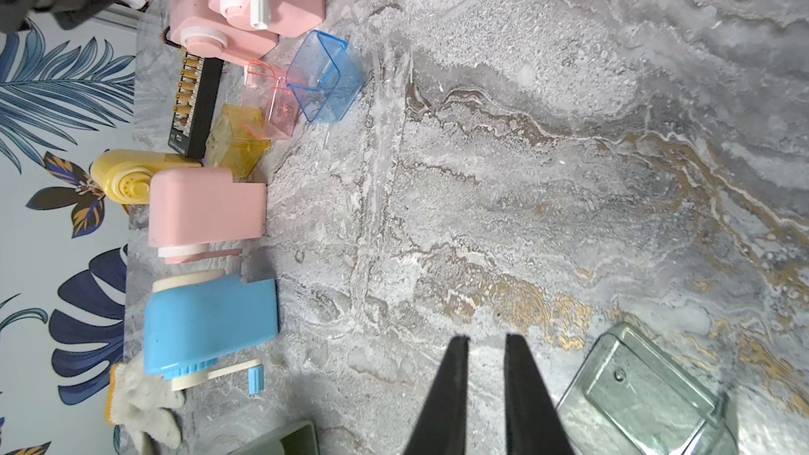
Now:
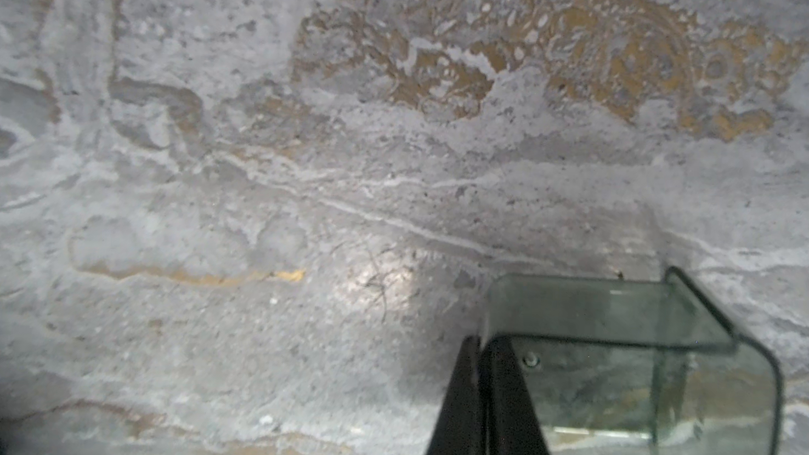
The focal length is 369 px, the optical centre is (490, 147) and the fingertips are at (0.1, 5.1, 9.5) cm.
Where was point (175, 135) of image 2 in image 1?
[380, 317]
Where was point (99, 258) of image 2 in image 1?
[355, 363]
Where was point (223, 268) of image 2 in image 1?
[389, 375]
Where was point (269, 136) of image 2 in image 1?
[405, 322]
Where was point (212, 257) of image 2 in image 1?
[386, 370]
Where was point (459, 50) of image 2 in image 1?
[463, 295]
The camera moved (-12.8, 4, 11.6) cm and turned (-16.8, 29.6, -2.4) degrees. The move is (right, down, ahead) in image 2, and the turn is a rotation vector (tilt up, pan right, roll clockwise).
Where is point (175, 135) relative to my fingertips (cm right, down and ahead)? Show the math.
Match in image 1: (380, 317)
Lens distortion: small, but non-square pixels can throw off triangulation
Estimated depth: about 9.8 cm
Right of the camera = (x - centre x) * depth / focal length = (175 - 490) * 9.8 / 369 = -8.4 cm
Down from the camera = (y - centre y) * depth / focal length = (135 - 147) * 9.8 / 369 = -0.3 cm
Offset = (right, down, depth) - fingertips = (-8.4, -0.3, 9.8) - (0.1, 5.1, 9.5) = (-8.5, -5.4, 0.3) cm
Between the fingers? no
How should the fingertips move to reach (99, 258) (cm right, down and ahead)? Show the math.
Match in image 1: (355, 363)
Lens distortion: small, but non-square pixels can throw off triangulation
Estimated depth: about 10.5 cm
Right of the camera: about -11.1 cm
Down from the camera: about 3.0 cm
Offset = (right, down, depth) - fingertips = (-11.1, 3.0, 10.5) - (0.1, 5.1, 9.5) = (-11.2, -2.1, 1.0) cm
Between the fingers? no
